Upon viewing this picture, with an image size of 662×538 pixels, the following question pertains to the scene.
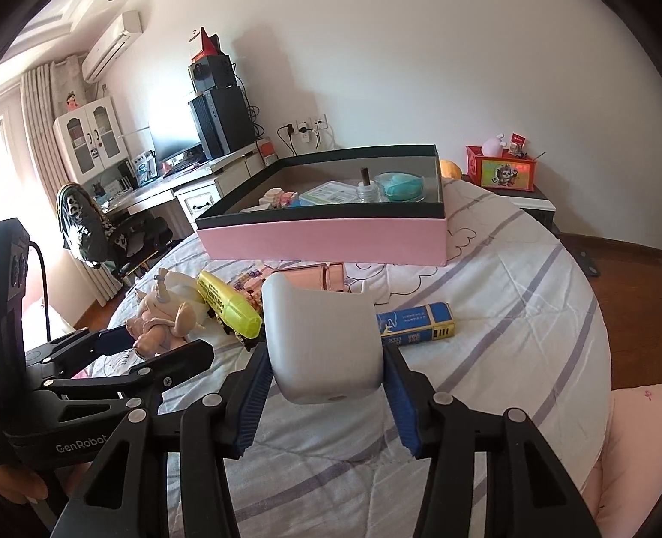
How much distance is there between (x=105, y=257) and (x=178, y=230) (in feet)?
3.226

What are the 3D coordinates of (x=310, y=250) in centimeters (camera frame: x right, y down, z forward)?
(-2.0, -1.8, 26.0)

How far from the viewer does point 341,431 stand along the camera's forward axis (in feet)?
0.411

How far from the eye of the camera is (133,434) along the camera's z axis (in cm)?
4.7

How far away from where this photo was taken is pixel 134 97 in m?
1.358

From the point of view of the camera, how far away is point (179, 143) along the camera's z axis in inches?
54.53

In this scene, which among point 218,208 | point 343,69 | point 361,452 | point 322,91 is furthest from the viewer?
point 322,91

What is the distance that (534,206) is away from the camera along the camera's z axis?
87.2 cm

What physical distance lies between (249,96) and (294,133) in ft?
1.251

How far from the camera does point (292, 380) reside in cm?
8.6

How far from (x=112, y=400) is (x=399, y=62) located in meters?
1.477

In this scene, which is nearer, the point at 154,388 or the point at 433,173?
the point at 154,388

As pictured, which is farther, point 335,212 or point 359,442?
point 335,212

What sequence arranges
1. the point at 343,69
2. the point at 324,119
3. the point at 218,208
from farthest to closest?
the point at 324,119 → the point at 343,69 → the point at 218,208

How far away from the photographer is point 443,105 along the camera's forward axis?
105.7cm

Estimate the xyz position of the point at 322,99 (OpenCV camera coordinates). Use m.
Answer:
(-0.040, -0.911, 1.207)

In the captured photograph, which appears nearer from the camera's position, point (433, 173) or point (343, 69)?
point (433, 173)

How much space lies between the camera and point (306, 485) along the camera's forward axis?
3.96 inches

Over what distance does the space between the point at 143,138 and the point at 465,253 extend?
245.6cm

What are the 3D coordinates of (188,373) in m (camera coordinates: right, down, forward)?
(-0.075, 0.054, 0.116)

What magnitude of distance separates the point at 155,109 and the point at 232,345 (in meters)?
2.187

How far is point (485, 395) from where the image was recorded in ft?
0.390

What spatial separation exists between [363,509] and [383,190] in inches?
12.75
